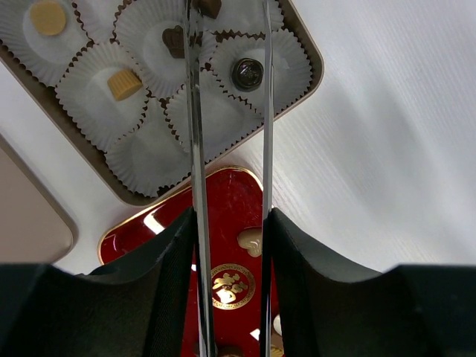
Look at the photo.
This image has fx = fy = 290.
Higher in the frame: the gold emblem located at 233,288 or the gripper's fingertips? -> The gripper's fingertips.
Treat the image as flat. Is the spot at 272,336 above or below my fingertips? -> Below.
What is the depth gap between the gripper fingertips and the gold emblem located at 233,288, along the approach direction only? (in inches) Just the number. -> 1.1
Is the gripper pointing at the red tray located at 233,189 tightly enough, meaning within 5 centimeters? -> No.
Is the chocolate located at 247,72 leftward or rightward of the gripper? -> right
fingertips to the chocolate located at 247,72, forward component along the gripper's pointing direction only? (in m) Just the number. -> 0.141
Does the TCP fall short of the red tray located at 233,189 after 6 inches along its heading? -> No.
